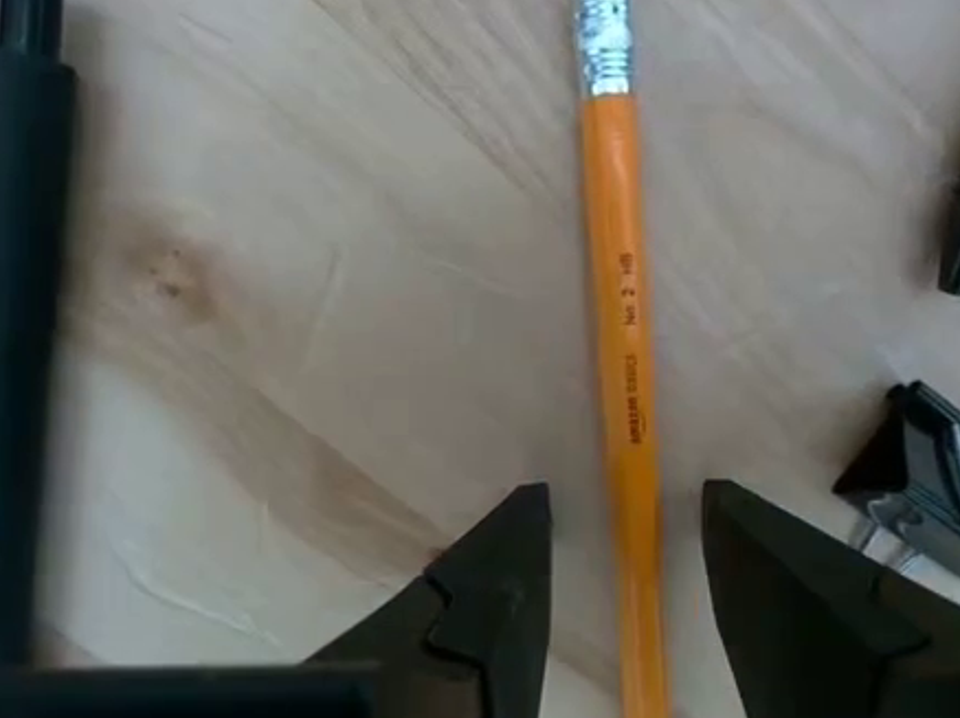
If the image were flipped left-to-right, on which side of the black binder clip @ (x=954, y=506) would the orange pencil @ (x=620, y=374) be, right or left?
right
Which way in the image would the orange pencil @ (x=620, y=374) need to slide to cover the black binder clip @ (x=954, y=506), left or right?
right
